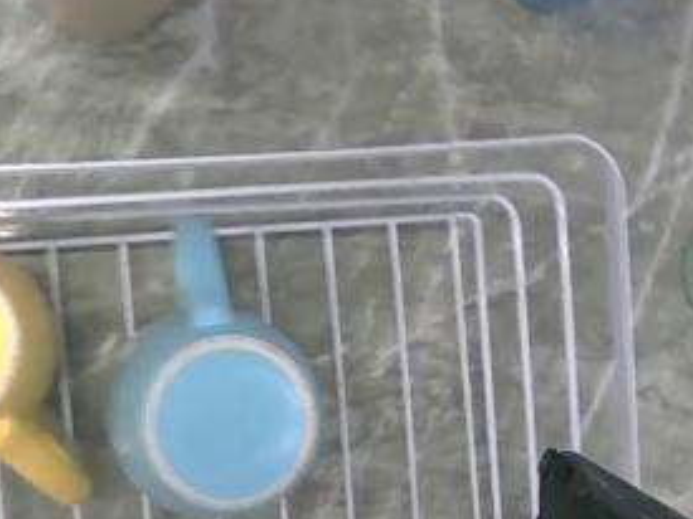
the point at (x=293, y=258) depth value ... 45.9 cm
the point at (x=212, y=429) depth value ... 31.6 cm
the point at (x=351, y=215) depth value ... 46.9 cm
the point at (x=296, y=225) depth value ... 45.2 cm
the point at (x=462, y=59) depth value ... 49.0 cm
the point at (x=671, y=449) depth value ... 51.4 cm
